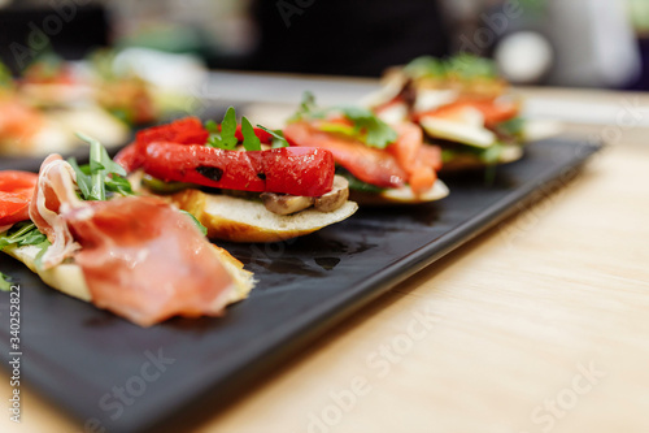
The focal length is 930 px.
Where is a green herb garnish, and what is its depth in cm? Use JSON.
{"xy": [357, 118], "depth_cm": 39.7}
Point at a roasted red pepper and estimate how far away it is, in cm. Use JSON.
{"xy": [244, 168], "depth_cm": 34.2}
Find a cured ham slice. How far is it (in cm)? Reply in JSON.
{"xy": [131, 251], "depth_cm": 29.8}
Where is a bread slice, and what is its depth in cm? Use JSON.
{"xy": [253, 217], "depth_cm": 34.9}
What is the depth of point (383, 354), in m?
0.292
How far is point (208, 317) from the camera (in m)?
0.287
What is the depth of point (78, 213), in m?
0.306
